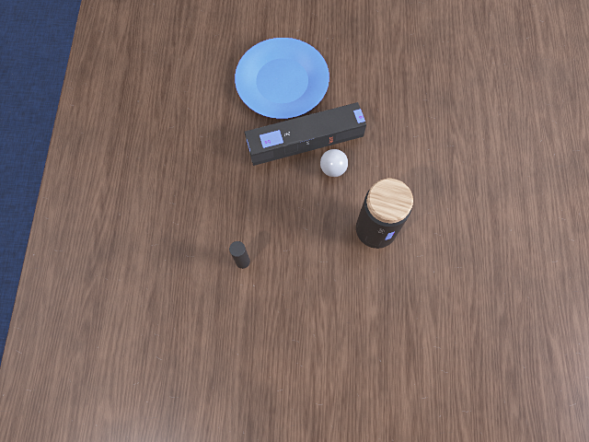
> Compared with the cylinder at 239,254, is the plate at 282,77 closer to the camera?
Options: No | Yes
No
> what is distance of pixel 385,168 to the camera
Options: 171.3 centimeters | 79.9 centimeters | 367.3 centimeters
79.9 centimeters
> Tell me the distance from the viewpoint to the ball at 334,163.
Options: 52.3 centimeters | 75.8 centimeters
75.8 centimeters
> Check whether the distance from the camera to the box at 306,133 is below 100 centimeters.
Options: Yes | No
Yes
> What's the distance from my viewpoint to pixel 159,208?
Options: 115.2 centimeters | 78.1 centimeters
78.1 centimeters
